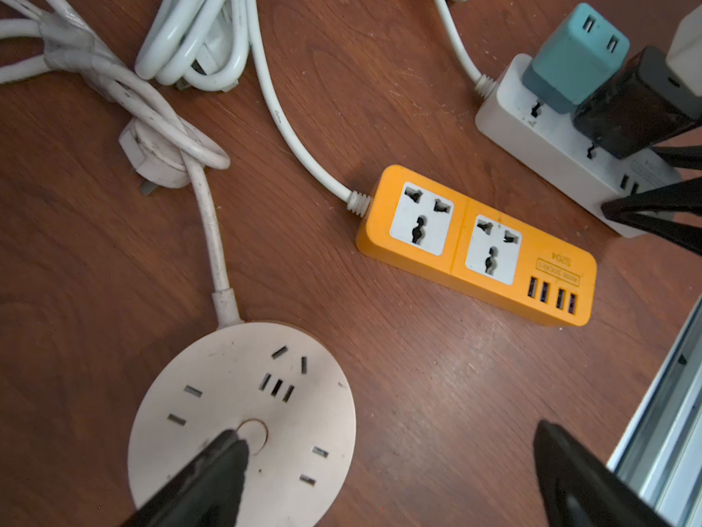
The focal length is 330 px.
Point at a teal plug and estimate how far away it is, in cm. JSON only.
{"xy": [573, 56], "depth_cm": 19.5}
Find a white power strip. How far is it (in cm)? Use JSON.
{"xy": [542, 147], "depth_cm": 23.2}
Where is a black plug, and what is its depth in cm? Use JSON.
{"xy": [632, 105], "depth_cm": 20.0}
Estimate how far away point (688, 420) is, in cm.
26.5
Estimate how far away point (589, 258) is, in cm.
22.2
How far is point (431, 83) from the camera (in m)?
0.244
